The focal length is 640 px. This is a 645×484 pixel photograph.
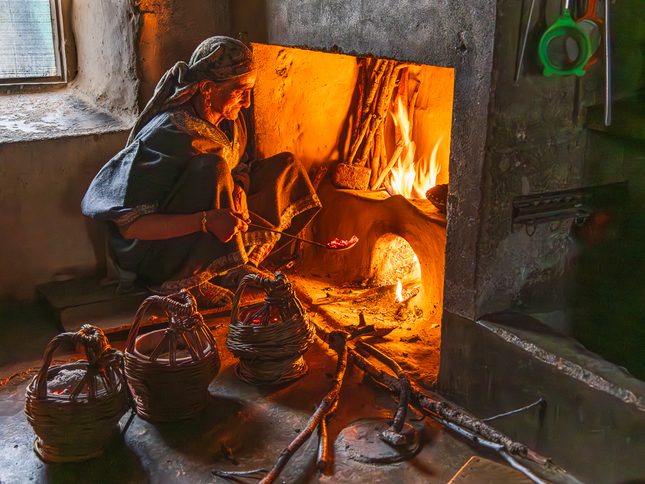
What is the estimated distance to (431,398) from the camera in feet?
9.03

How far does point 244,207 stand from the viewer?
345cm

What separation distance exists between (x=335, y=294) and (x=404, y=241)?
591 millimetres

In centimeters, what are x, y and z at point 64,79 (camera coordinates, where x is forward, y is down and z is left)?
(427, -109, 173)

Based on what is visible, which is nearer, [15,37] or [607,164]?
[607,164]

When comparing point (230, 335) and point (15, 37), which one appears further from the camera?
point (15, 37)

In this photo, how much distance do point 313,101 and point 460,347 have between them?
2082mm

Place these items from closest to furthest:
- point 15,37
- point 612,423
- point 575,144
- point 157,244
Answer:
point 612,423 → point 575,144 → point 157,244 → point 15,37

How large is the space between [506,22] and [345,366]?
165cm

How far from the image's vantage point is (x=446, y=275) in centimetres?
265

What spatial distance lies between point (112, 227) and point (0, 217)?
649 mm

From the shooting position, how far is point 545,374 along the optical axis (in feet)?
7.61

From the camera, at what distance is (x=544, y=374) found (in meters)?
2.33

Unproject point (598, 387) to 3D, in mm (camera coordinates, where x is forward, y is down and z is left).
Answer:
(2136, 486, -924)

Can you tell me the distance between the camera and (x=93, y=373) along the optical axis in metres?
2.31

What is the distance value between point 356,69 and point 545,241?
2043 millimetres

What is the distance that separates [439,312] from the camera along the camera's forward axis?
3.48 m

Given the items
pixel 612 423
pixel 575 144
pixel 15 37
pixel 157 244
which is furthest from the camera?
pixel 15 37

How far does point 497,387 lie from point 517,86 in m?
1.16

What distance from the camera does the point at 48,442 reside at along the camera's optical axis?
2319 mm

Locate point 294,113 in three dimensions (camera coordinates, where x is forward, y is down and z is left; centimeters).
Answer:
(409, -82, 18)

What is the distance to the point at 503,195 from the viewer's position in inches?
95.8
